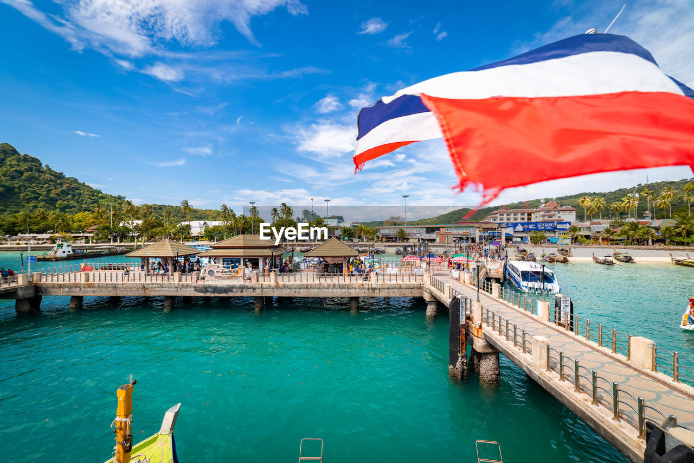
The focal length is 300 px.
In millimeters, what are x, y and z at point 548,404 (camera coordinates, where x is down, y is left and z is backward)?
(7654, -8914, -13141)

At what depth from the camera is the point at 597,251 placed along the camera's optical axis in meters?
78.4

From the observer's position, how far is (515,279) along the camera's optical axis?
39.1 metres

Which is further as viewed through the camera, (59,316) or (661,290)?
(661,290)

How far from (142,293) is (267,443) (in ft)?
71.9

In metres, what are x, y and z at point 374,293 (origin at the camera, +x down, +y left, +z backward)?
(5.44, -2.46, -26.12)

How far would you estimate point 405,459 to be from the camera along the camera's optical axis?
10.4 metres

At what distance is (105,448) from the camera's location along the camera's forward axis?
11.0 m

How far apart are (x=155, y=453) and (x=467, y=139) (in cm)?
1118

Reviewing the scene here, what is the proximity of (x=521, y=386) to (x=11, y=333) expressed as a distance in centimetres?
3386

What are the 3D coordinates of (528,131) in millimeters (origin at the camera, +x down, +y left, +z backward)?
(-1286, -2344, -3826)

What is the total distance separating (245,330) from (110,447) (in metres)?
11.7

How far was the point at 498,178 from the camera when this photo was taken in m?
3.31

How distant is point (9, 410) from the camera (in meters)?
13.0

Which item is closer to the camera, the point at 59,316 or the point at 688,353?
the point at 688,353

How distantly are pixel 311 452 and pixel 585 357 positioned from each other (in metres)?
11.0

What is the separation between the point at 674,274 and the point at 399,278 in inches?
1946

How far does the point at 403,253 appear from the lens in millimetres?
76188

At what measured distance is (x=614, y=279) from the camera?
43.4 m

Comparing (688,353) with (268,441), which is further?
(688,353)

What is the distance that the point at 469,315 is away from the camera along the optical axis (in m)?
15.9

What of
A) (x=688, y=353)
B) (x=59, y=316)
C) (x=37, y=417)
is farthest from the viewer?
(x=59, y=316)

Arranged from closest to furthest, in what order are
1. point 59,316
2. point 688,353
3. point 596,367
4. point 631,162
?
point 631,162 → point 596,367 → point 688,353 → point 59,316
